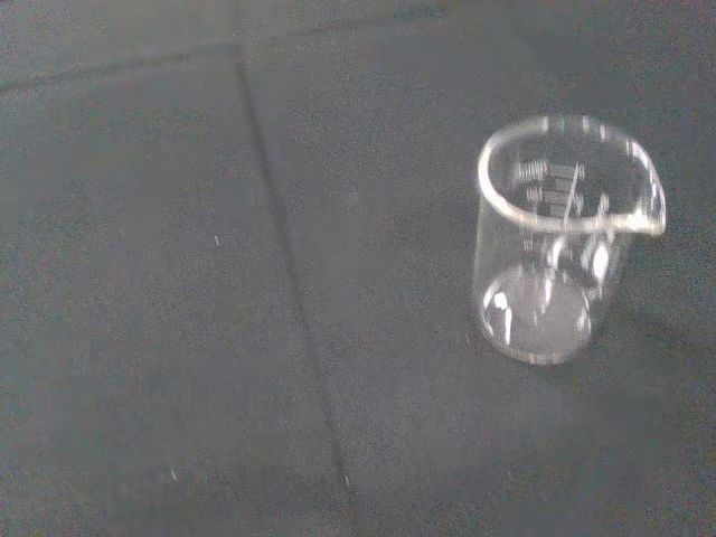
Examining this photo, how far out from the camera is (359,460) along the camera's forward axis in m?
0.317

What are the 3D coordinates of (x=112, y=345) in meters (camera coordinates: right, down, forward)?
(-0.133, 0.040, 0.367)

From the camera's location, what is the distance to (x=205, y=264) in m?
0.400

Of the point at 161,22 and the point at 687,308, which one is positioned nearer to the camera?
the point at 687,308

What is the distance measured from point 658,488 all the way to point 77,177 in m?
0.388

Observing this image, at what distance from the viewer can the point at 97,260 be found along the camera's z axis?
409 millimetres

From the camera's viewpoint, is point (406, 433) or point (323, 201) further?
point (323, 201)

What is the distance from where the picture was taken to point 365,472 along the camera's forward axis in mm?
313

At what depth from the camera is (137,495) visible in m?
0.312

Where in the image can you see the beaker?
(561, 242)

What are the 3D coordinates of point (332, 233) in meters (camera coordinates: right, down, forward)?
(-0.017, -0.022, 0.411)

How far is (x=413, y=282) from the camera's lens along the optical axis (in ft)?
1.252

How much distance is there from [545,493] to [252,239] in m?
0.216

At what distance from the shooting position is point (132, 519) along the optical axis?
0.306 meters

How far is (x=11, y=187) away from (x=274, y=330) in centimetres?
22.1

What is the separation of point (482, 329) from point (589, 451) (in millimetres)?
77

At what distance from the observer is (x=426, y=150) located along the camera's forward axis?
17.95 inches

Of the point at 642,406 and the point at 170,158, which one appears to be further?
the point at 170,158
